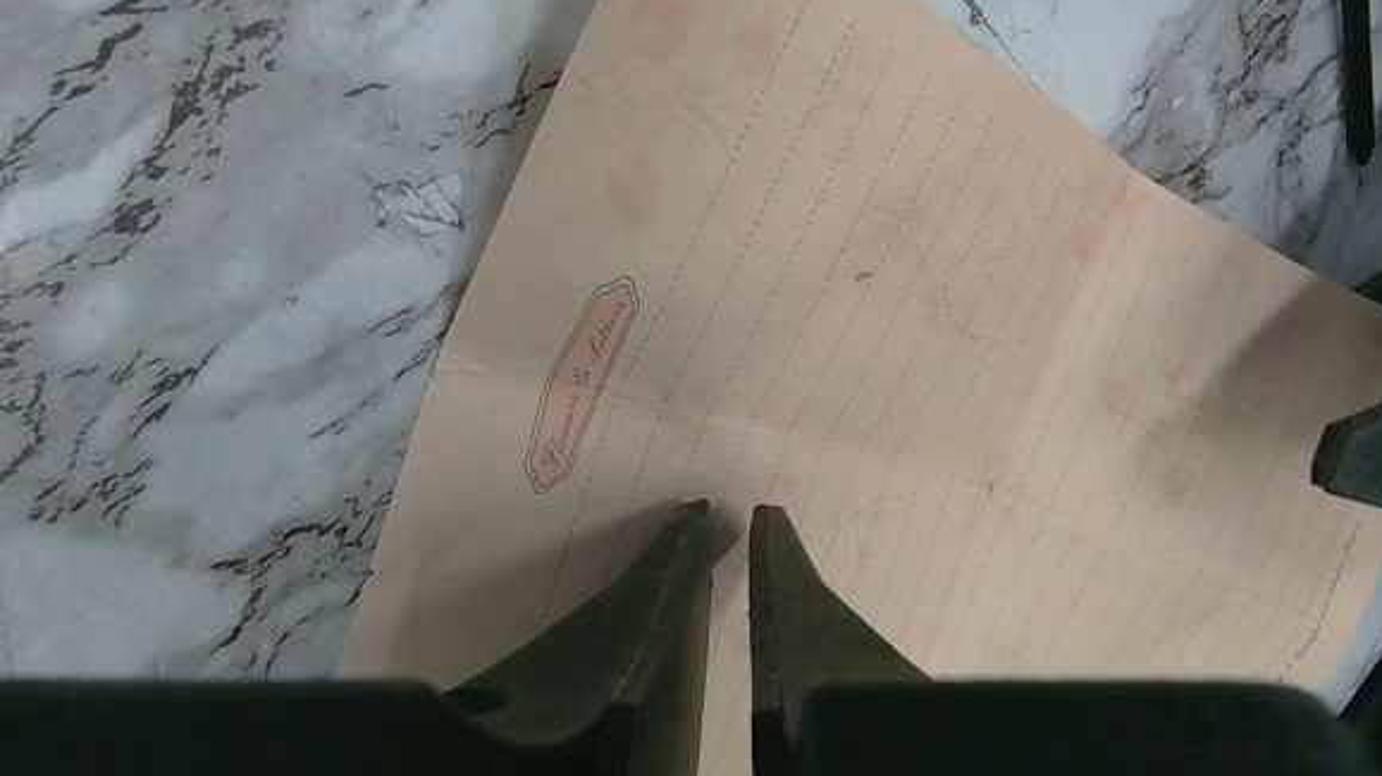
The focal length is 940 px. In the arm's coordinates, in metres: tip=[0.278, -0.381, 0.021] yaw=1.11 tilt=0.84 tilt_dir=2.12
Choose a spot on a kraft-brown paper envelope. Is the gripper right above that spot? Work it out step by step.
Kraft-brown paper envelope: pixel (807, 266)
Where the gripper would land: (709, 514)
Error right in the picture ≈ 0.018 m
Error up in the picture ≈ 0.040 m
Picture right, in the arm's axes = (cos(yaw), sin(yaw)) = (cos(1.11), sin(1.11)) = (0.445, 0.896)
Picture up, in the arm's axes = (-sin(yaw), cos(yaw)) = (-0.896, 0.445)
Move = error right * picture right + error up * picture up = 0.018 * (0.445, 0.896) + 0.040 * (-0.896, 0.445) = (-0.028, 0.034) m
New position = tip + move = (0.278, -0.381) + (-0.028, 0.034) = (0.250, -0.347) m
Length of the move = sqrt((-0.028)^2 + 0.034^2) = 0.044 m
Lined up (within 0.02 m)? 0.044 >= 0.02, so no
